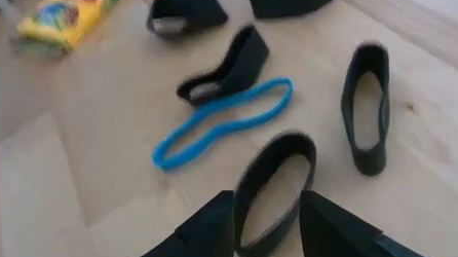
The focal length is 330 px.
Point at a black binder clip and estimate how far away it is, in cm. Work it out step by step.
Location: (226, 68)
Opposite edges: (193, 105), (264, 41)
Size in pixels = √((264 − 193)² + (105 − 41)²) = 96 px
Real size ≈ 5.2 cm
Distance = focal length × real size / size in pixels = 330 × 5.2 / 96 = 17.9 cm
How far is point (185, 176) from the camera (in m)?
0.166
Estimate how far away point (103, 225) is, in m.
0.164
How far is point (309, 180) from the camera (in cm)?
14.3
